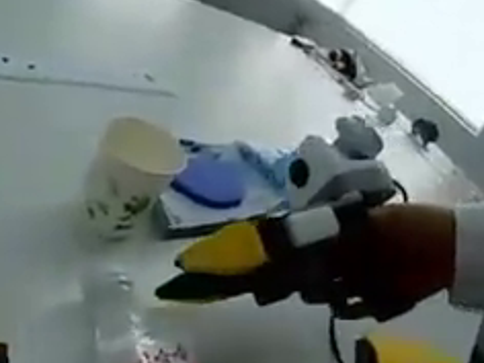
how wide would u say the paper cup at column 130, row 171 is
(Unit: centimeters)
5.3 cm
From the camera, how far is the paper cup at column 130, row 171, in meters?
0.297 m
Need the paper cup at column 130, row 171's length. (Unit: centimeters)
9.7 cm
